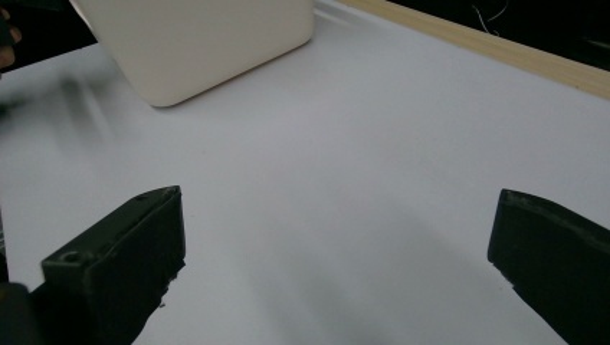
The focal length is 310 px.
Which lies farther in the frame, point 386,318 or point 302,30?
point 302,30

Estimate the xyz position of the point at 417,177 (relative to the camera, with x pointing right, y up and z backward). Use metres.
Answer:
(0.093, -0.004, -0.256)

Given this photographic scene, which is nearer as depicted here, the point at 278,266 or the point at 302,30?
the point at 278,266

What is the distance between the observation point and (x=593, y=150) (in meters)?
0.255

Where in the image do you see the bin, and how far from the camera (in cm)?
[200, 43], 32.6 cm

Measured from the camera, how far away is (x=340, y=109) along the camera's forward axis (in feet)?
1.065

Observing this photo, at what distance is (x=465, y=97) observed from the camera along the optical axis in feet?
1.043

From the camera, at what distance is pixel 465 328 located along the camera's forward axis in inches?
7.10

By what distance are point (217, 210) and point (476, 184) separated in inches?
8.18

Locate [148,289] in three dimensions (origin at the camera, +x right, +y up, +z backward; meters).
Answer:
(-0.035, -0.027, -0.071)

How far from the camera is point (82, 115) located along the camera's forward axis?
14.52 inches

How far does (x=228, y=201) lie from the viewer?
0.261m

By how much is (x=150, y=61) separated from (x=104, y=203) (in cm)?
14.3

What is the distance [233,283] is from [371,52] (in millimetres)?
318

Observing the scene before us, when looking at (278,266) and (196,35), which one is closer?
(278,266)

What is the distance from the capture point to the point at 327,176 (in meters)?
0.268

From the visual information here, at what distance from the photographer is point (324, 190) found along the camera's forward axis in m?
0.258

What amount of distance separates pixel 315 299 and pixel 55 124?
36.6 centimetres
